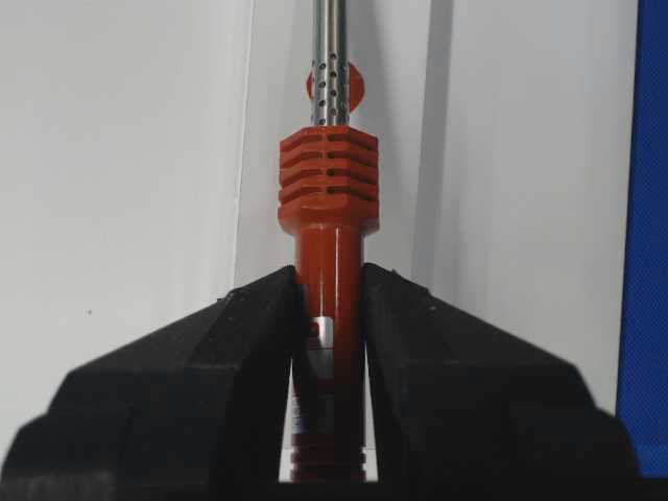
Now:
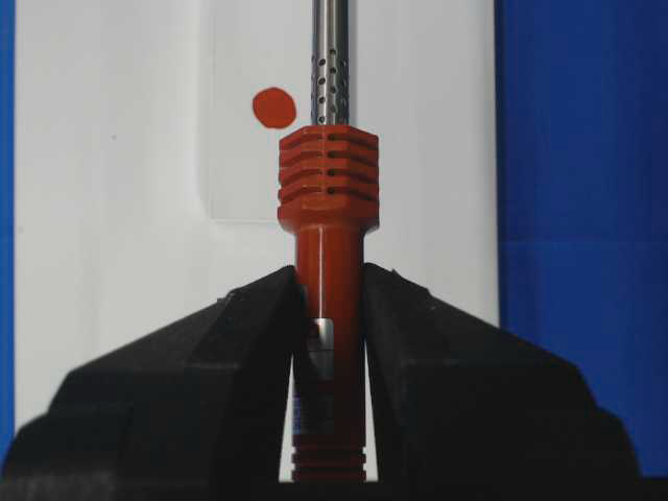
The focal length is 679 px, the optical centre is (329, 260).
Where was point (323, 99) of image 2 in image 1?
moved
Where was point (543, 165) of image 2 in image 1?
out of view
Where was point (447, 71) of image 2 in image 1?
[560, 217]
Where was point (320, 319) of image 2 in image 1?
moved
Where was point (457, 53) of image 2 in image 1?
[576, 192]
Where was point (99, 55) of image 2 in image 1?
[73, 189]
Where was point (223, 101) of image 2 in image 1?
[247, 262]
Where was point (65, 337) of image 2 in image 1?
out of view
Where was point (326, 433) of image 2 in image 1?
moved
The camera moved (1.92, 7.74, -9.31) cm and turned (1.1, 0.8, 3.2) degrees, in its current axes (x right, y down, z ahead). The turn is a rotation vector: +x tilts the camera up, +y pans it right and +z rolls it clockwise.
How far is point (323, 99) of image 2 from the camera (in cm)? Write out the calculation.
Same point in image 1: it moved, so can't triangulate
Depth ≈ 15.8 cm
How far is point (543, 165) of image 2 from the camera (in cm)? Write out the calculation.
Same point in image 1: out of view, so can't triangulate
Depth ≈ 34.3 cm
